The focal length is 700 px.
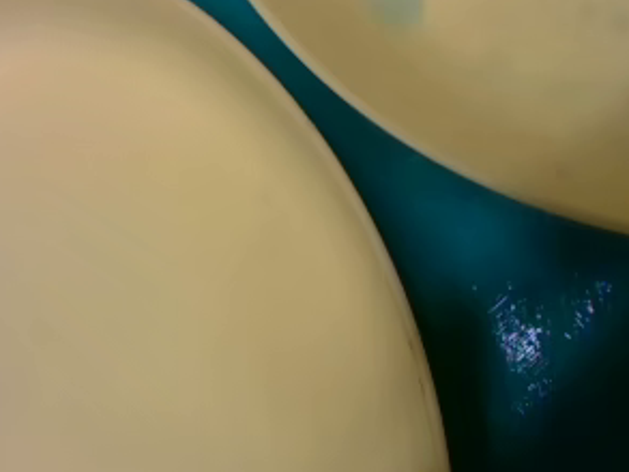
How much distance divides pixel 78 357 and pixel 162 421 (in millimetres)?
21

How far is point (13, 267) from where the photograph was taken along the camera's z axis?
5.50 inches

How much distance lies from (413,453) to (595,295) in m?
0.04

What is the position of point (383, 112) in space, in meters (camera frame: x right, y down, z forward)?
(0.010, -0.017, 0.097)

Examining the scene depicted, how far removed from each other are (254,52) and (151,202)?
3.1 cm

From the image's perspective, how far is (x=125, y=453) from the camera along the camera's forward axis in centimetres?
12.8

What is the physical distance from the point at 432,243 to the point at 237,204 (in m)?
0.03

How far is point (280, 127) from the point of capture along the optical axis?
0.376 feet

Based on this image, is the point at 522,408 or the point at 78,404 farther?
the point at 78,404

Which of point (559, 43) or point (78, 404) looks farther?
point (78, 404)

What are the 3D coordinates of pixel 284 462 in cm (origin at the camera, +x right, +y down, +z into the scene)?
(-0.4, 3.6, 11.3)

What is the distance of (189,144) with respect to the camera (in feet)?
0.40

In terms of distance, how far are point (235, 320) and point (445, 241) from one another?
0.122ft

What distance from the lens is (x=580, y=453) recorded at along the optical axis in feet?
0.31

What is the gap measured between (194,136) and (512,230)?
55 mm

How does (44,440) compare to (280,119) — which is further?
(44,440)

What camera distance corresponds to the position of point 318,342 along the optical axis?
111 mm

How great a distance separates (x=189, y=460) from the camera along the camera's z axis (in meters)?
0.12

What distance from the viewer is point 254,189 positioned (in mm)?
117

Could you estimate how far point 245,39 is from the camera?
0.12 meters

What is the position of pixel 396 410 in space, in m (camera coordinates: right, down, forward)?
(0.013, 0.027, 0.105)
